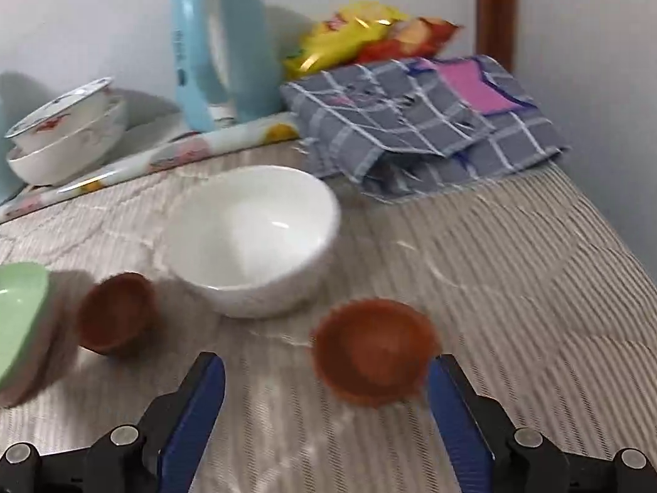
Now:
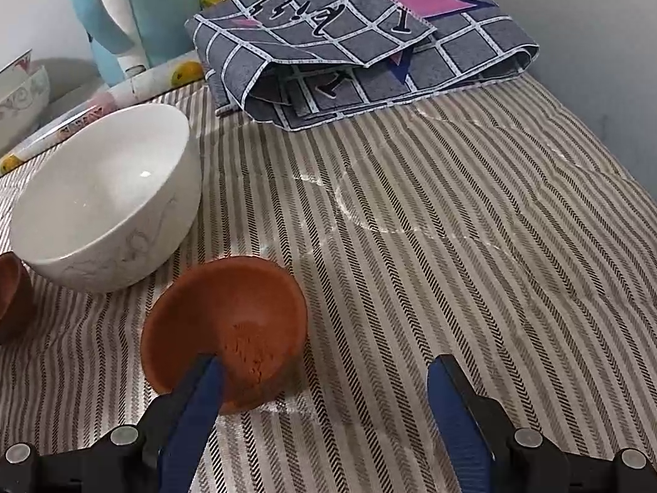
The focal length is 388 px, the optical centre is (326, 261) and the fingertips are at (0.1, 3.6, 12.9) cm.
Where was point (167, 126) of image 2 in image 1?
[307, 189]
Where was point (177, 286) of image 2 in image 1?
[326, 320]
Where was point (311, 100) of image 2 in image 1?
[399, 178]
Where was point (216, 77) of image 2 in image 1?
[318, 146]
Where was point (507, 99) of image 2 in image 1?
[543, 189]
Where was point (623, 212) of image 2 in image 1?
[624, 280]
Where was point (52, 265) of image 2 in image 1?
[228, 290]
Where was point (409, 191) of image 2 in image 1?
[477, 258]
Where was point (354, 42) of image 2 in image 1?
[430, 132]
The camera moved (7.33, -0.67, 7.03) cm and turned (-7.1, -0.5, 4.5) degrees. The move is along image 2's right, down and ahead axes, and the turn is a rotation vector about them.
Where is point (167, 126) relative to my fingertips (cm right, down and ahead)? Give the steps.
Match in image 1: (307, 189)
Lens distortion: too large to triangulate
Depth by eye: about 20.4 cm
Right of the camera: about -9.3 cm
Down from the camera: about -7.9 cm
From the fingertips = (right, down, depth) - fingertips = (-9.3, -7.9, 20.4) - (0.1, 3.6, 12.9) = (-9.4, -11.5, 7.5) cm
Between the fingers? no
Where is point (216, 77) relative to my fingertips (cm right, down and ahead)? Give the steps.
Match in image 1: (318, 146)
Lens distortion: too large to triangulate
Depth by eye: about 28.6 cm
Right of the camera: about -9.1 cm
Down from the camera: about -15.2 cm
From the fingertips = (right, down, depth) - fingertips = (-9.1, -15.2, 28.6) - (0.1, 3.6, 12.9) = (-9.2, -18.8, 15.7) cm
Between the fingers? no
